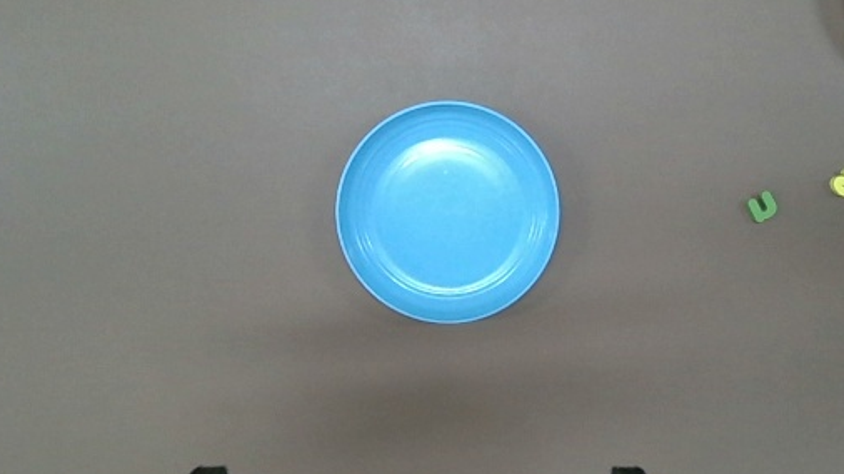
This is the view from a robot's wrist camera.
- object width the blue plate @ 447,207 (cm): 20
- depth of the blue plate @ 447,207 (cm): 59
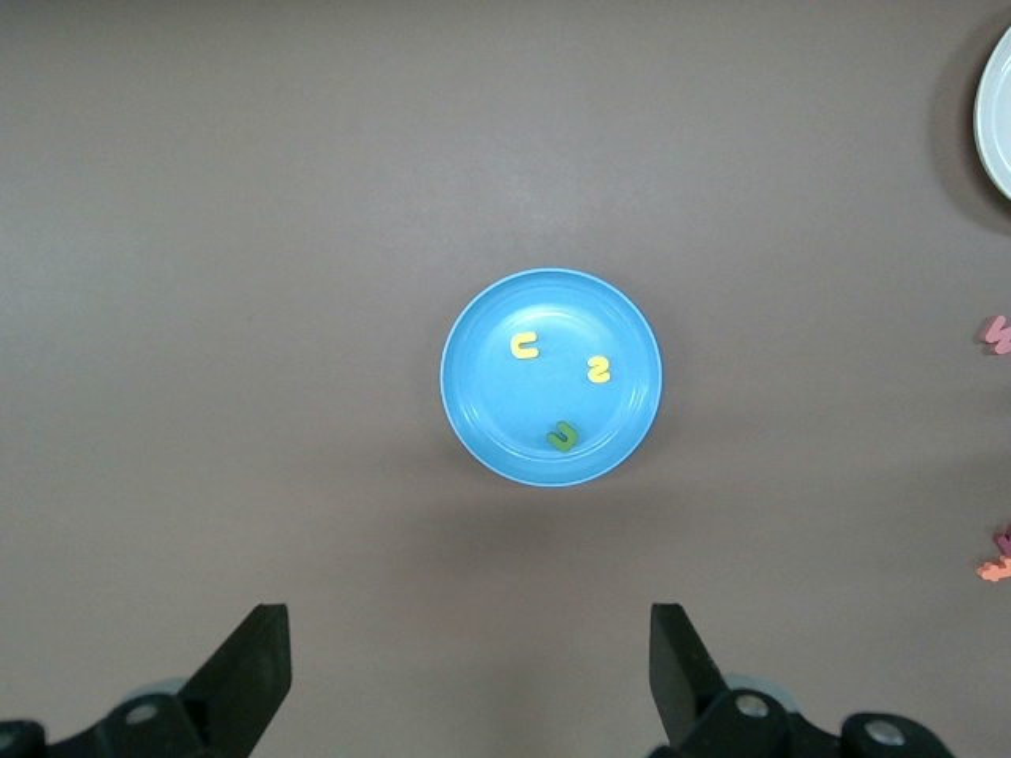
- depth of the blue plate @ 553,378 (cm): 57
